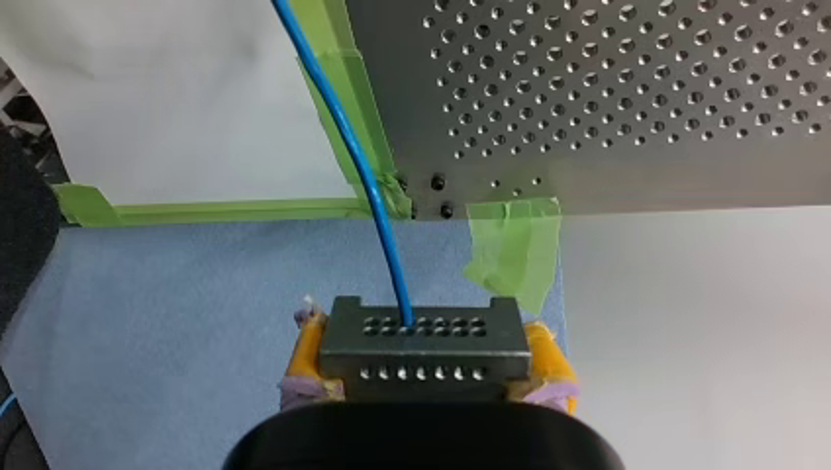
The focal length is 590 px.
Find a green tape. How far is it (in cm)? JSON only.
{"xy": [514, 228], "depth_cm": 46.7}
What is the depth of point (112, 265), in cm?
63.7
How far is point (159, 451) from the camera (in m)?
0.734
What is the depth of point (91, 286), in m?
0.649
